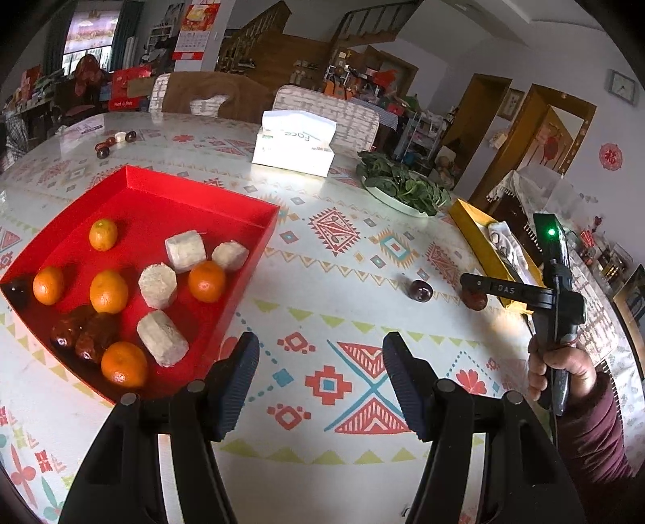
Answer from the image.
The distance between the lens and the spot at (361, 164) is 47.0 centimetres.
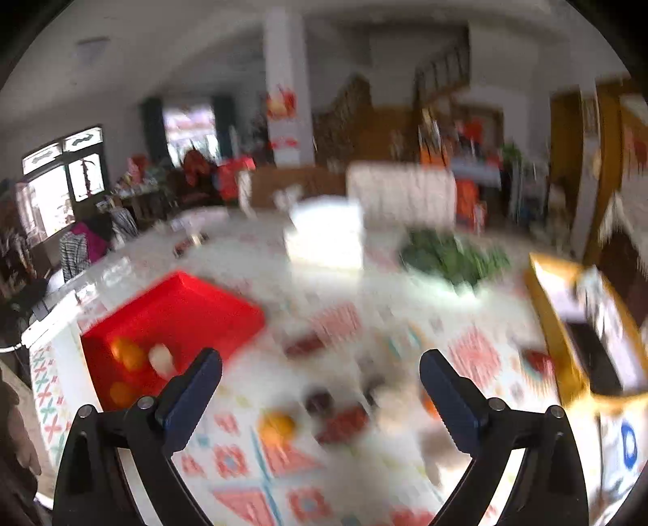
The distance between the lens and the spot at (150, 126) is 363.3 centimetres.
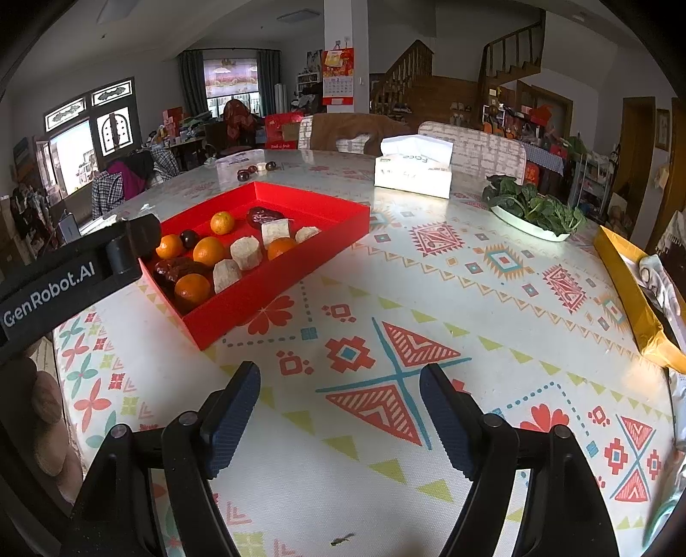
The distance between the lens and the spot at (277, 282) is 22.3 centimetres.
